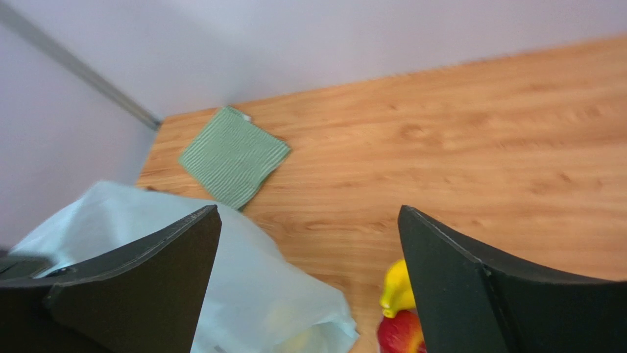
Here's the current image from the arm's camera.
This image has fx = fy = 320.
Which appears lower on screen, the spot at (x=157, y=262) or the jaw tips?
the spot at (x=157, y=262)
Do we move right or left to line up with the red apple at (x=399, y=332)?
right
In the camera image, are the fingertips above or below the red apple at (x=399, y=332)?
above
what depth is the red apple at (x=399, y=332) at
39.5 centimetres
